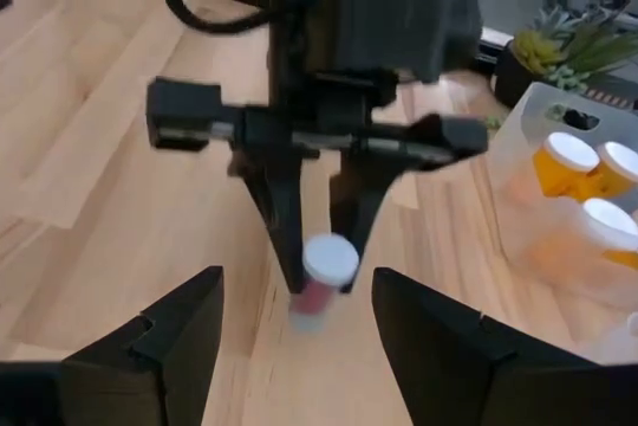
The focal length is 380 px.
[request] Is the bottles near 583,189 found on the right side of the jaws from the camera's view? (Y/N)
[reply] Y.
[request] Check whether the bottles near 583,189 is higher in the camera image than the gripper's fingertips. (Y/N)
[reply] Y.
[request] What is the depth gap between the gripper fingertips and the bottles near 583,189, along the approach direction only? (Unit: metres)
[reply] 0.244
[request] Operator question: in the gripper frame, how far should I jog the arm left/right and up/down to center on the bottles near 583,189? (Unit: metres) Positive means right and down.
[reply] [0.286, 0.048]
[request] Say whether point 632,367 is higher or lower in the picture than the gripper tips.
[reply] Lower.
